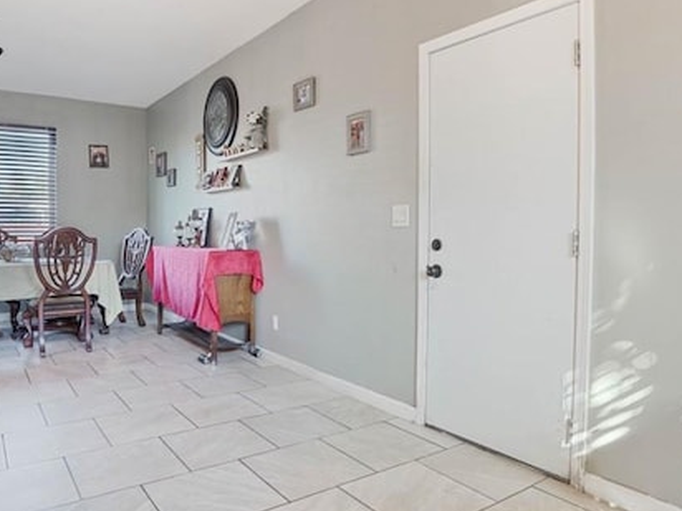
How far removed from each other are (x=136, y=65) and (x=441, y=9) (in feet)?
11.0

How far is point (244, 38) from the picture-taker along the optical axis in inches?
163

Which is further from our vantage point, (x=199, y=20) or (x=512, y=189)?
(x=199, y=20)

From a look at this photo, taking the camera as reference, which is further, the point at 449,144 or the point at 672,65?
the point at 449,144

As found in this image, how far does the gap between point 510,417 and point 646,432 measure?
57 centimetres

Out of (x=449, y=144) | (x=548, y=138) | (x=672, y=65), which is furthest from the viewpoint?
(x=449, y=144)

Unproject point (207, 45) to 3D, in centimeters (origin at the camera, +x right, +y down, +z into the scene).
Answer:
(-117, -184, 429)

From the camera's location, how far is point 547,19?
2.16 metres

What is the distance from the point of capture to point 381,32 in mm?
2952

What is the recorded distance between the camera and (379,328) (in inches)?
121

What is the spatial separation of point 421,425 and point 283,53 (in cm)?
276

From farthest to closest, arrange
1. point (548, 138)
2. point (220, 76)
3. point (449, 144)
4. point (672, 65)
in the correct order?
point (220, 76) → point (449, 144) → point (548, 138) → point (672, 65)

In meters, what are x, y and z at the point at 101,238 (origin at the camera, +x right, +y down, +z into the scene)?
(-3.04, -0.22, 6.28)

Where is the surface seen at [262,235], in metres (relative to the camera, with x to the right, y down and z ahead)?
(-0.65, -0.17, 4.13)

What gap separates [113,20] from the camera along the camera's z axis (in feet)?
12.1

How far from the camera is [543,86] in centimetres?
219

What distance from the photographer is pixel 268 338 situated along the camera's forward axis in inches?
160

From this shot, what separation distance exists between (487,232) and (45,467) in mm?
2243

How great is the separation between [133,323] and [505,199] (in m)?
4.42

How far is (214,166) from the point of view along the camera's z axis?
4.82m

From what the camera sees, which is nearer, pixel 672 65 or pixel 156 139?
pixel 672 65

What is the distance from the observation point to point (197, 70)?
196 inches

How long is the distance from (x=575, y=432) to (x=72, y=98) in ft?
20.4
